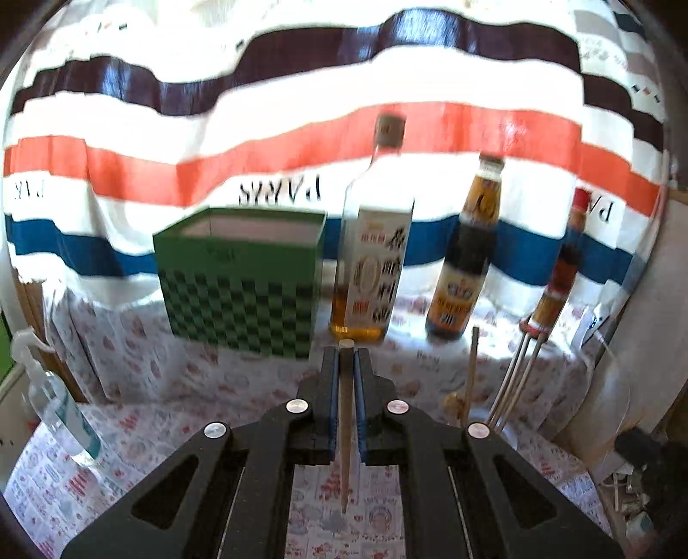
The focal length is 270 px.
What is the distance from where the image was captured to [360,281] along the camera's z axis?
0.894 ft

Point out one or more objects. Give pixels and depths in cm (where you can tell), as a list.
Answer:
- green checkered box (243,288): 23.8 cm
- printed cloth (151,430): 28.6 cm
- wooden chopstick (345,426): 11.9 cm
- clear pump bottle (52,409)

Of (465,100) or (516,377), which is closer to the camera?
(465,100)

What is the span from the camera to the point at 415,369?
1.012ft

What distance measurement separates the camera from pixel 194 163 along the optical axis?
10.04 inches

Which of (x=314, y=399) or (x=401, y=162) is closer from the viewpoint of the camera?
(x=314, y=399)

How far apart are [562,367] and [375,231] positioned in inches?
15.36

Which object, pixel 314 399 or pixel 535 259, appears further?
pixel 535 259

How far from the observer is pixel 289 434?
0.069 metres

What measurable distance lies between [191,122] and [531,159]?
0.413 m

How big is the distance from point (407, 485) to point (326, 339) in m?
0.259

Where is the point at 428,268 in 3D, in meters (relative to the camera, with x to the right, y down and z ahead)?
(0.111, -0.024, 0.330)

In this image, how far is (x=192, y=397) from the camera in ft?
1.147

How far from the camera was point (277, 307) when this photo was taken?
247 mm

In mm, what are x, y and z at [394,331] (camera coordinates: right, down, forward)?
(69, 59, 342)

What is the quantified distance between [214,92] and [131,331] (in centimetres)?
35.8

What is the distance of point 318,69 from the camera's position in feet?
0.714

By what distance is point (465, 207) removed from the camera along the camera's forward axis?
27.5 centimetres
